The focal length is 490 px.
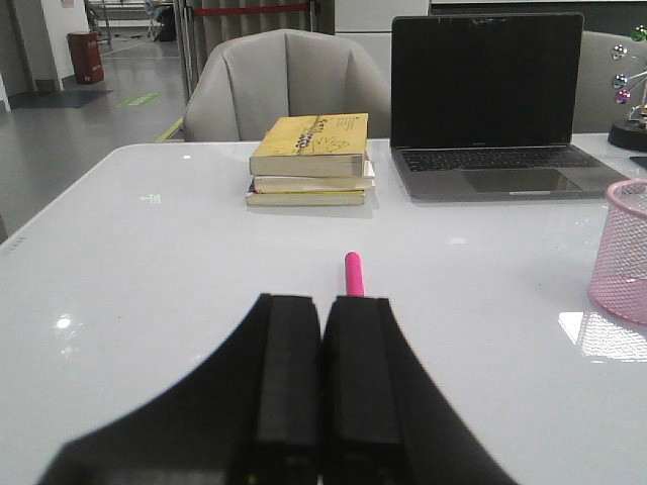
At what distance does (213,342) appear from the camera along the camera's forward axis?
1.295 feet

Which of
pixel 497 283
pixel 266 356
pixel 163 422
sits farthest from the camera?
pixel 497 283

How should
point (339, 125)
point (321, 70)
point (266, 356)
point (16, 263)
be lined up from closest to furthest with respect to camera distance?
point (266, 356) < point (16, 263) < point (339, 125) < point (321, 70)

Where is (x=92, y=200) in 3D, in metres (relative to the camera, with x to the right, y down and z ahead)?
(-0.308, -0.026, 0.664)

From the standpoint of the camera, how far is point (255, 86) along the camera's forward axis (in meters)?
1.137

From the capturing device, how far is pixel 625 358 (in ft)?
1.217

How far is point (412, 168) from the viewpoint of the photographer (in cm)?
73.6

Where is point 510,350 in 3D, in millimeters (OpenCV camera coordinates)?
(142, 100, 382)

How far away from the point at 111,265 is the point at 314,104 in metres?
0.753

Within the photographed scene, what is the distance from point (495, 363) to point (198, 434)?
0.342 meters

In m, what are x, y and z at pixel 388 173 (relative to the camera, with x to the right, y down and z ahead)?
(0.097, -0.070, 0.745)

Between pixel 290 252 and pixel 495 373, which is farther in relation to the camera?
pixel 290 252

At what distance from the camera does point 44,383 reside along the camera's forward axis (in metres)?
0.357

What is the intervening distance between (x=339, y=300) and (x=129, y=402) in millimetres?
286

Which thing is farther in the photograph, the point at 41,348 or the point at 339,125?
the point at 339,125

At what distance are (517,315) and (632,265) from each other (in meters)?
0.095

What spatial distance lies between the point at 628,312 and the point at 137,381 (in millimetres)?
382

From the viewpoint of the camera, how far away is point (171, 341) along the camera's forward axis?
39.7 cm

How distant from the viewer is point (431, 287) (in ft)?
1.515

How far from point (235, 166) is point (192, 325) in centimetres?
40.8

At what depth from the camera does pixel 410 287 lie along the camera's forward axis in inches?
18.20

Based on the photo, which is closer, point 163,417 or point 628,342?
point 163,417

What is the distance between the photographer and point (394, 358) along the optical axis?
9.1cm
